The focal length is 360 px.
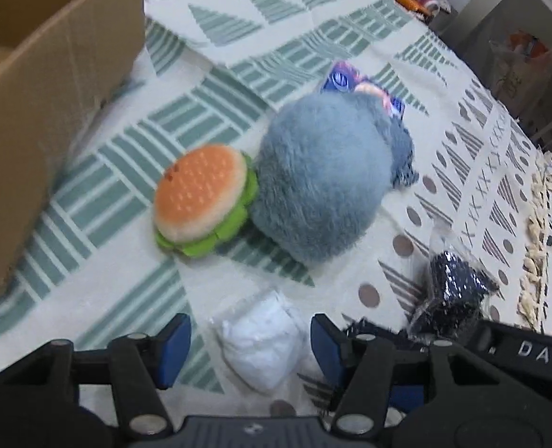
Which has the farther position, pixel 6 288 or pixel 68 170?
pixel 68 170

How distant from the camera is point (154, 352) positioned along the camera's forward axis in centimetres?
9.6

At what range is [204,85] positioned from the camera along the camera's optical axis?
0.796 ft

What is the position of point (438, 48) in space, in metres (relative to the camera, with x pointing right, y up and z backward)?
(0.240, 0.257, -0.432)

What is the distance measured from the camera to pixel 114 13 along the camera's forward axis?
157 mm

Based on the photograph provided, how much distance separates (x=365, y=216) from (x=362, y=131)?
0.043 metres

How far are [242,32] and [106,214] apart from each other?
221mm

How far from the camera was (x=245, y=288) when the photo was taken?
189 mm

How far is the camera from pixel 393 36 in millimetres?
393

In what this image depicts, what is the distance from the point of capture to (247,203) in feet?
0.565

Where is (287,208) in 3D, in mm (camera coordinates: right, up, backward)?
(6, 7, -165)

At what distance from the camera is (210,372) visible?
6.33 inches

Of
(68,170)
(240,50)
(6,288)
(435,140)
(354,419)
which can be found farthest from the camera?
(435,140)

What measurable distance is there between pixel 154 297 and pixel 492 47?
35.95 inches

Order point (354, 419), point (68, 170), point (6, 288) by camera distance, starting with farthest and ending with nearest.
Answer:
point (68, 170) > point (6, 288) > point (354, 419)

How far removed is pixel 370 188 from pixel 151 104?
15.9cm

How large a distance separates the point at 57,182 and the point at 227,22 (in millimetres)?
226

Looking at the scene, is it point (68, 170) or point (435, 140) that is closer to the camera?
point (68, 170)

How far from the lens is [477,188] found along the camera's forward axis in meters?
0.327

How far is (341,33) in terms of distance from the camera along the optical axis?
35.1cm

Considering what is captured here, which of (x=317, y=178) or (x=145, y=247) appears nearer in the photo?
(x=317, y=178)

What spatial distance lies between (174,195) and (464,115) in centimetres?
34.2

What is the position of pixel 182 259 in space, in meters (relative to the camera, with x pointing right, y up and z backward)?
(-0.050, -0.019, -0.184)
